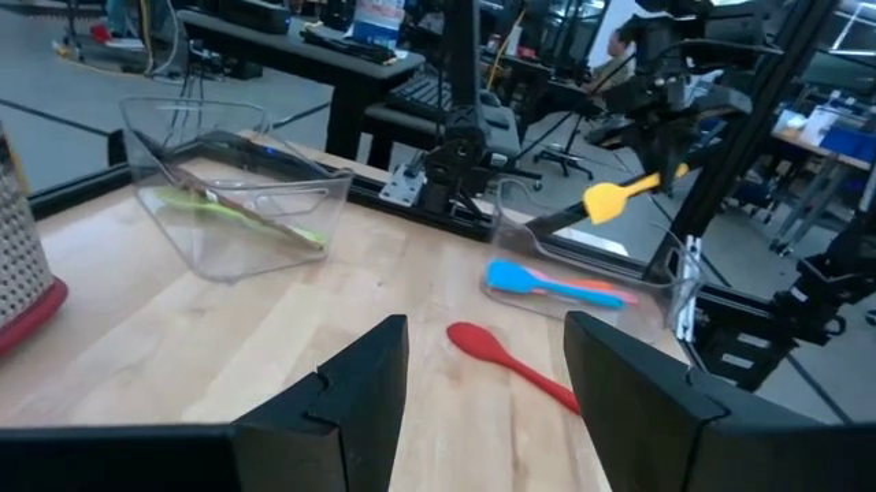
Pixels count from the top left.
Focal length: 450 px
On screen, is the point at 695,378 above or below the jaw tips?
below

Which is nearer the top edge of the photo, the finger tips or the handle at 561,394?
the finger tips

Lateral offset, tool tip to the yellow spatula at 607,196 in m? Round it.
right by 0.16 m

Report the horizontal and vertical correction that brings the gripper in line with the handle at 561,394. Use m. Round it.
right by 0.10 m and down by 0.21 m

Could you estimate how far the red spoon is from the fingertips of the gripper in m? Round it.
0.35 m

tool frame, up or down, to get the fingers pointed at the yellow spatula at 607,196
down

